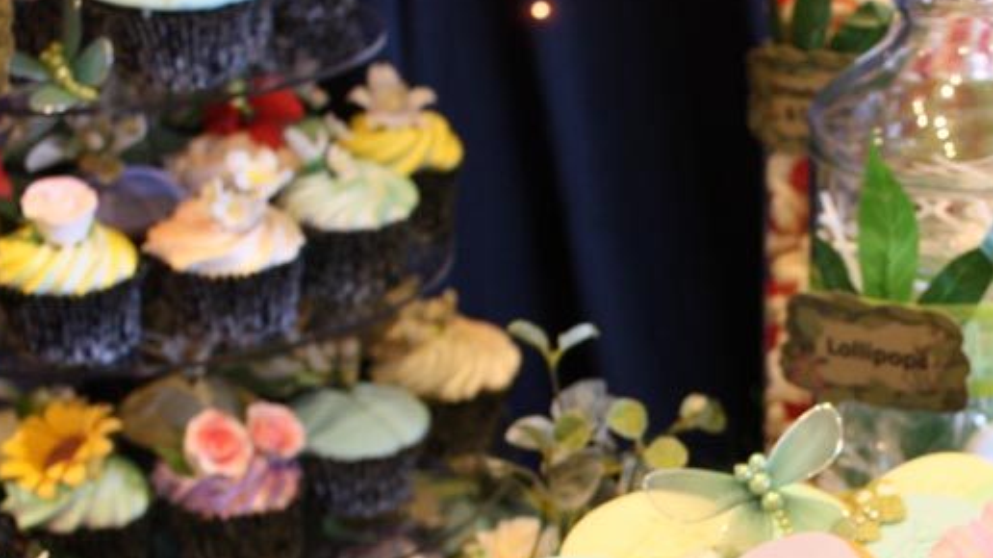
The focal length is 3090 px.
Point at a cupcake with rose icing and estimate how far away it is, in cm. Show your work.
Position in the image: (231, 256)
Opposite edges: (214, 349), (249, 147)
Apparent size = √((249 − 214)² + (349 − 147)²) = 205 px
True size ≈ 8.3 cm
Depth = focal length × true size / apparent size = 3090 × 8.3 / 205 = 125.1 cm
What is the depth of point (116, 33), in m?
1.207
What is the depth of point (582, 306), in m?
1.556
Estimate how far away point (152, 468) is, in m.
1.318
